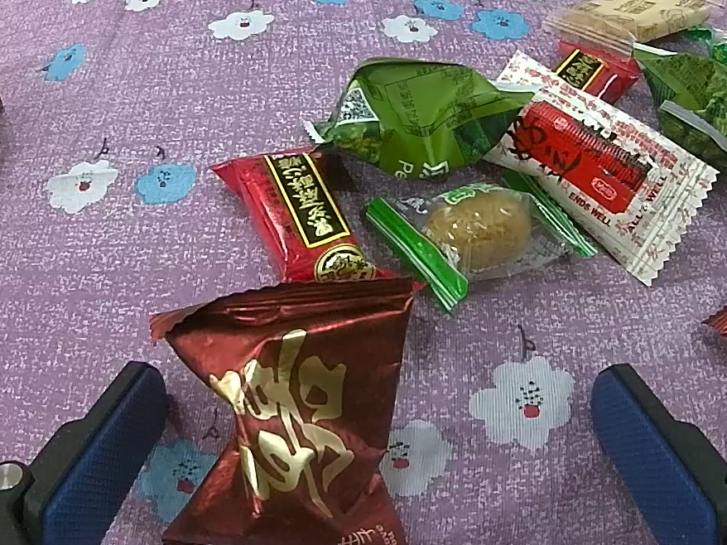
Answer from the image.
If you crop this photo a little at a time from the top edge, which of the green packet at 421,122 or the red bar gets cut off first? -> The green packet
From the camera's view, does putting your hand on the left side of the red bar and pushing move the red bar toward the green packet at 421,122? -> Yes
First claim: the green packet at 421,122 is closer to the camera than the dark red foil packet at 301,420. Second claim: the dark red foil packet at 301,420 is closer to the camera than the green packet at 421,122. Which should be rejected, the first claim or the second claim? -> The first claim
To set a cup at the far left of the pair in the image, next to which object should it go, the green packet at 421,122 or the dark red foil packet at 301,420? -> The dark red foil packet
